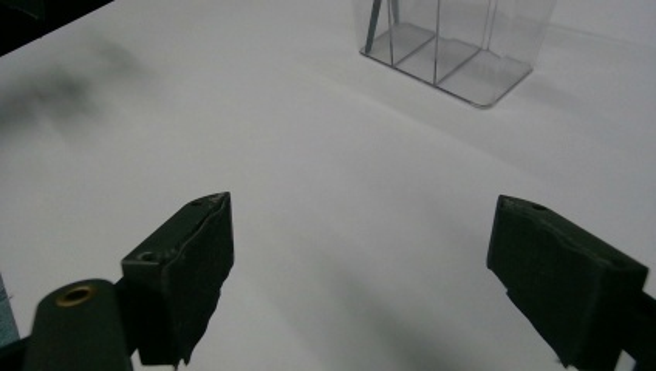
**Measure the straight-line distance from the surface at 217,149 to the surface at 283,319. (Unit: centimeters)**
roughly 14.1 centimeters

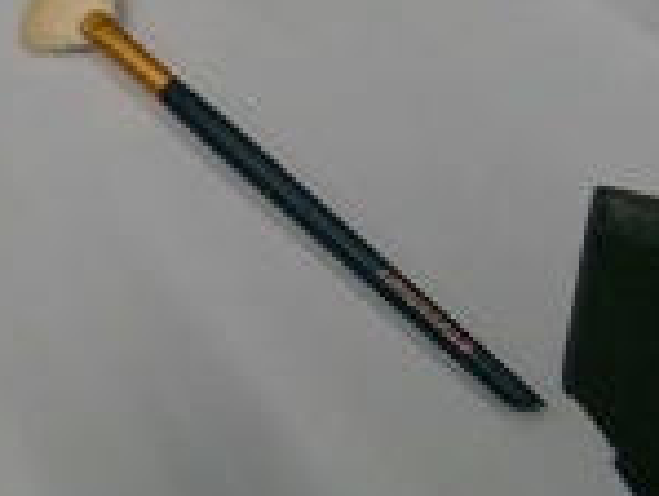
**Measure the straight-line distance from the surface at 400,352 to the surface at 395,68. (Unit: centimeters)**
roughly 7.5 centimeters

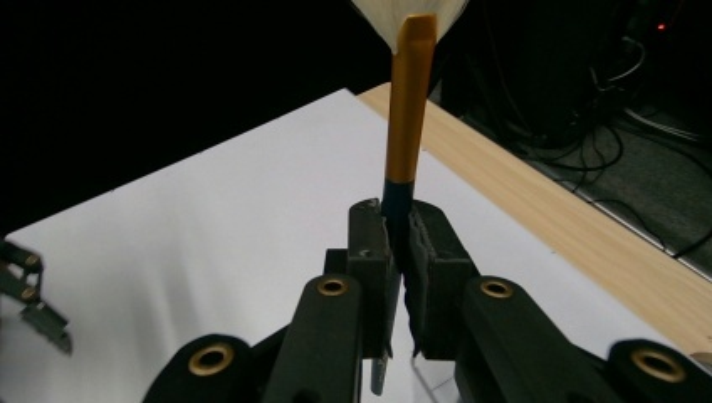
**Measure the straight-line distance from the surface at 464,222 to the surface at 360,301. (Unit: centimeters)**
roughly 34.9 centimeters

